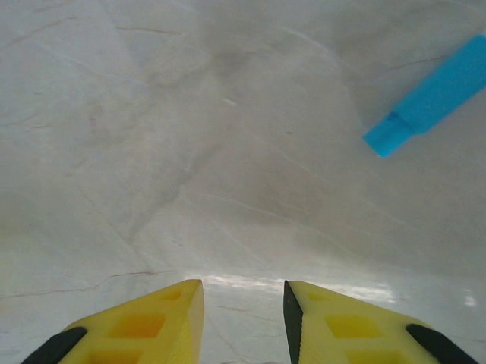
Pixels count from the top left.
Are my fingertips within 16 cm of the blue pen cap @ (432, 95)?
yes
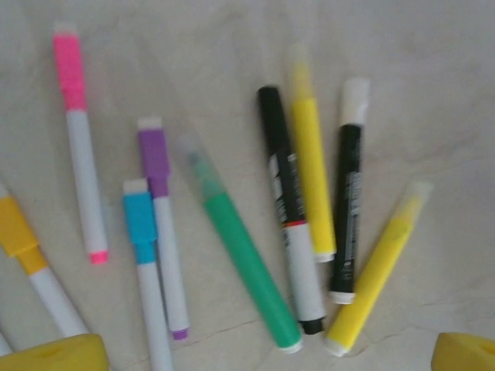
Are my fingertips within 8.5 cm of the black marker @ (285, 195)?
no
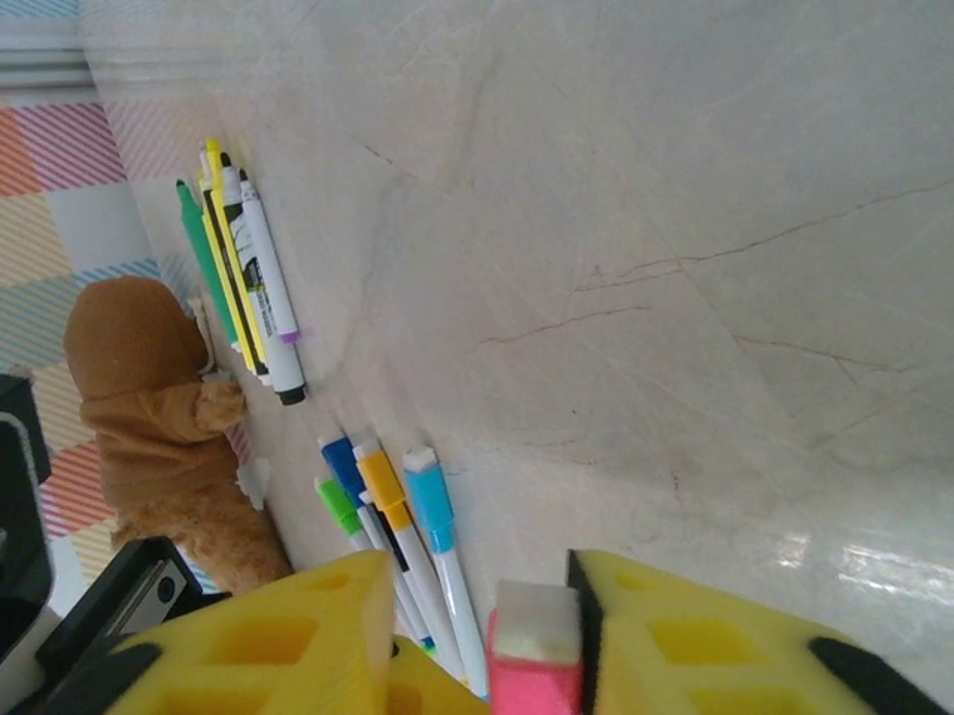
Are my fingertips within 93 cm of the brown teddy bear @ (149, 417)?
yes
